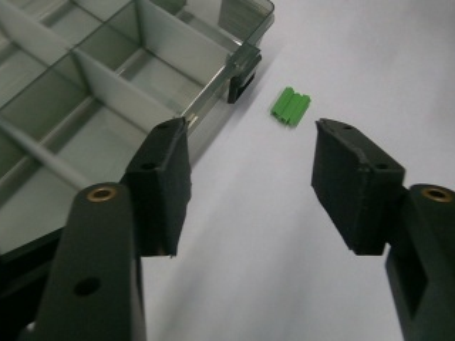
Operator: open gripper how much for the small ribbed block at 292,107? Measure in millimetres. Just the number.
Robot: 20
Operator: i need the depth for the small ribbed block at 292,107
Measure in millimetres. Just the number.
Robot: 205
